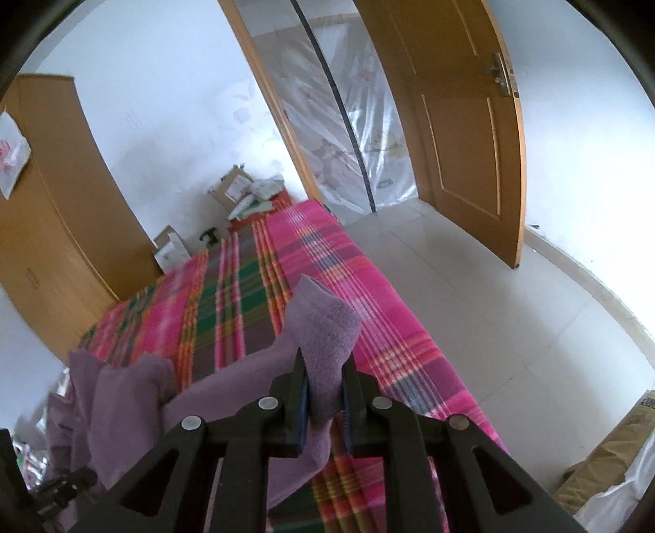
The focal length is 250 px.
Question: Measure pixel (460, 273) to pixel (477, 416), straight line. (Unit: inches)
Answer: Roughly 46 inches in a straight line.

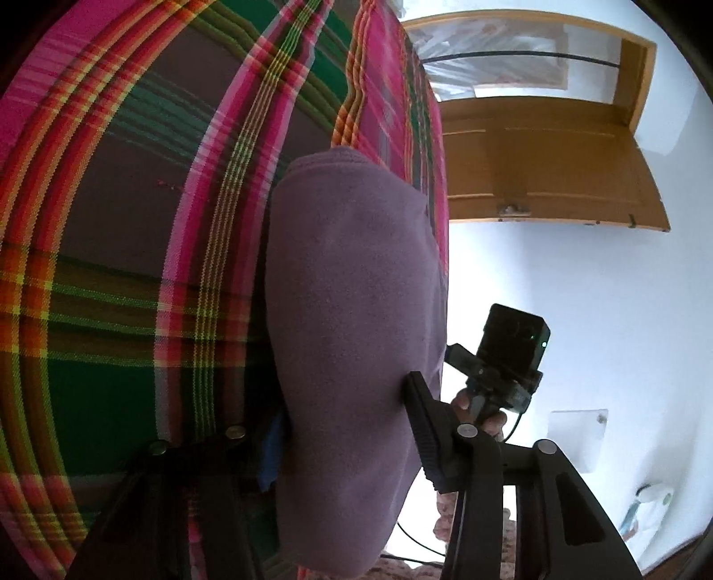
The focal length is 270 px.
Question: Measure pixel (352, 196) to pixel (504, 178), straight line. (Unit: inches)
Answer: Roughly 62 inches in a straight line.

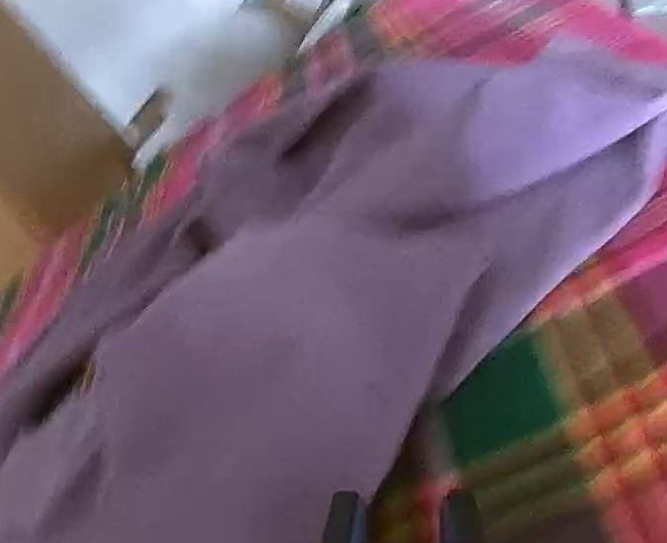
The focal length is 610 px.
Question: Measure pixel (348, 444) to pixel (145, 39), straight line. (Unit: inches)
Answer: Roughly 60 inches in a straight line.

